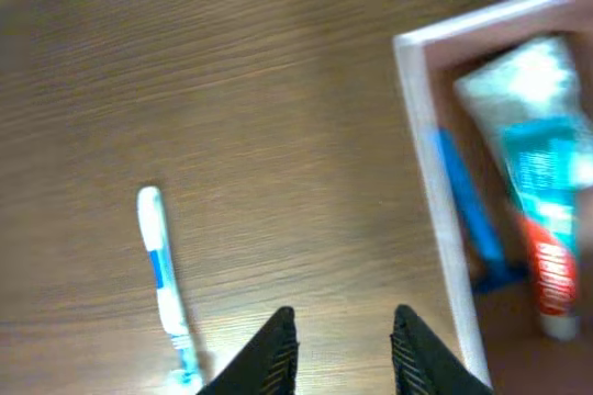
**Trimming the picture strip by strip from its bottom, does the white toothbrush at (160, 280) survive longer than the blue stick at (469, 218)?**
no

**With only rightward moves allowed in the camera's view, which of the white toothbrush at (160, 280) or the blue stick at (469, 218) should be moved to close the gap between them?**
the white toothbrush

**If the white toothbrush at (160, 280) is to end up where the blue stick at (469, 218) is now, must it go left or right in the camera view?**
right

**Rotating the picture 90 degrees counterclockwise, which would sit farther left, the blue stick at (469, 218) or the white toothbrush at (160, 280)?**
the blue stick

